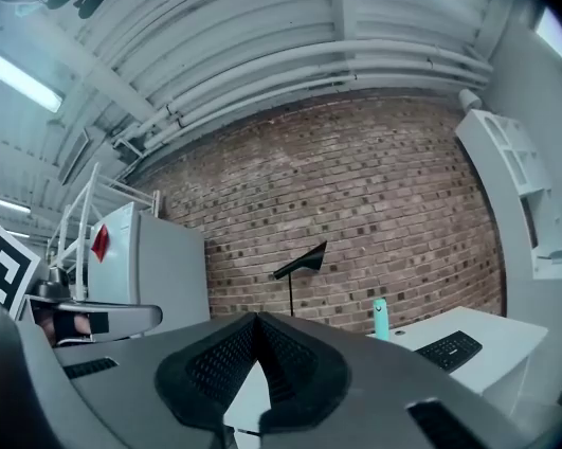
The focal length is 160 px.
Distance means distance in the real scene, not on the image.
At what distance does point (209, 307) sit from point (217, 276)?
227 millimetres

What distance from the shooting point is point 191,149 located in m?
1.318

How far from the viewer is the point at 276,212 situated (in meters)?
1.013

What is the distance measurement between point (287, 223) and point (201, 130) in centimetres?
129.3

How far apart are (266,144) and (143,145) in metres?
1.214

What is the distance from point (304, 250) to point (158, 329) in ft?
2.763

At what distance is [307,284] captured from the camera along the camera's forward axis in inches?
34.57

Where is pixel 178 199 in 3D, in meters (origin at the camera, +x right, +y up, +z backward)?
(-0.866, 0.221, -1.196)

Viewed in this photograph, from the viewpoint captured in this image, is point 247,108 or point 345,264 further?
point 247,108

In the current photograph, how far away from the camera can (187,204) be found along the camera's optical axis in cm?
116.1

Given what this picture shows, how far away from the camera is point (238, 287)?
3.078 ft

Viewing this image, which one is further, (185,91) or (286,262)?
(185,91)

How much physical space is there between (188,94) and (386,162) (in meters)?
1.487

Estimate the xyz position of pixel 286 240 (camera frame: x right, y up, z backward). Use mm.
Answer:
(32, -98, -959)

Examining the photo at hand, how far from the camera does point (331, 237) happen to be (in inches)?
36.16

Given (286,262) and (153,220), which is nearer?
(153,220)

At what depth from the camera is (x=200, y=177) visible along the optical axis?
3.945 ft

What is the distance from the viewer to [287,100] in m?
1.235

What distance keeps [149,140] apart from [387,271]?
2.113m

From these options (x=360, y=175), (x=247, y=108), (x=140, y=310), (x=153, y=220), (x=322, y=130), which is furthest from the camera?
(x=247, y=108)

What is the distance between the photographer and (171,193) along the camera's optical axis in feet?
4.040

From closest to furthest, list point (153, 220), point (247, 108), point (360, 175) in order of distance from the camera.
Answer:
point (153, 220) → point (360, 175) → point (247, 108)

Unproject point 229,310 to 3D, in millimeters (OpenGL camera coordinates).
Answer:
(-324, -554, -912)
